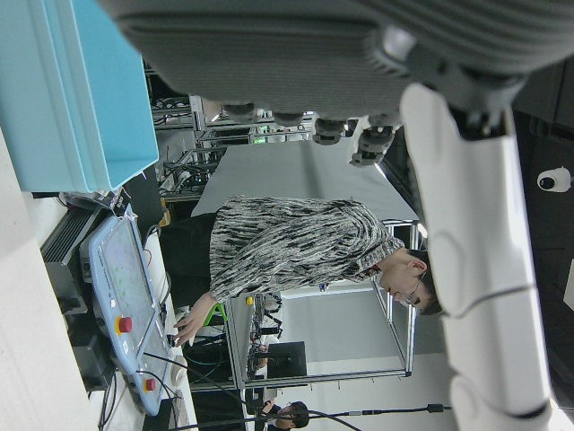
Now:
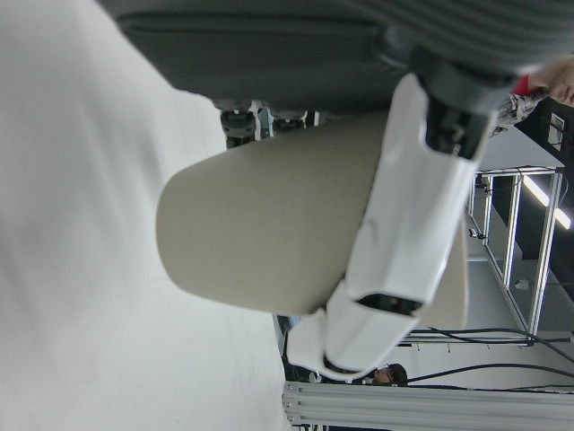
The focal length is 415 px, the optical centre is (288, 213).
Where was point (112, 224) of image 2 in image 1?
out of view
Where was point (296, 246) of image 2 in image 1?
out of view
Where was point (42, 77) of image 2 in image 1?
out of view
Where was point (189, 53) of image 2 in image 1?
on the gripper
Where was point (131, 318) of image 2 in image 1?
out of view
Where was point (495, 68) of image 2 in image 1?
on the gripper
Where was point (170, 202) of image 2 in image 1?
out of view
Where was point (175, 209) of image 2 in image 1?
out of view
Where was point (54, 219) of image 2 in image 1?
out of view
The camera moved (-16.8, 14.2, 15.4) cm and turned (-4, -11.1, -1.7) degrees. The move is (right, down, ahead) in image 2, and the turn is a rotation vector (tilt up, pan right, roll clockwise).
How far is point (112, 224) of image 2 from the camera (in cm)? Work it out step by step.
Same point in image 1: out of view, so can't triangulate
Estimated depth: about 25.6 cm
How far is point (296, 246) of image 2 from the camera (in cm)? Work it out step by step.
Same point in image 1: out of view, so can't triangulate
Estimated depth: about 12.2 cm
